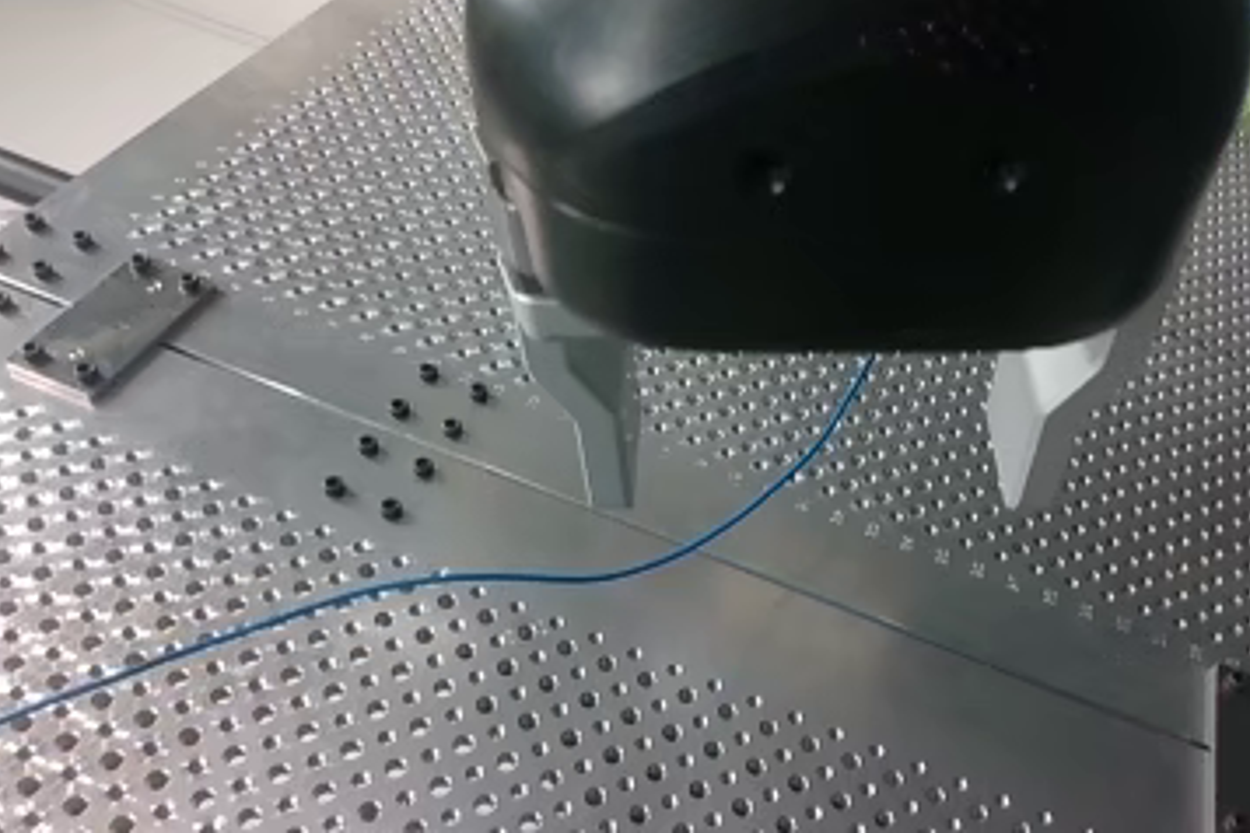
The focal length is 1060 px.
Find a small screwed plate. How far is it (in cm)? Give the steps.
Location: (96, 337)
Edge pixels: (42, 389), (175, 270)
Span in pixels = sqrt((175 - 42)^2 + (389 - 270)^2) = 178 px
Physical span ≈ 9.8 cm
Depth = focal length * physical span / span in pixels = 1060 * 9.8 / 178 = 58.4 cm
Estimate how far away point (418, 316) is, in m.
0.613
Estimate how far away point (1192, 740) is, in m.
0.525
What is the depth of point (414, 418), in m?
0.562
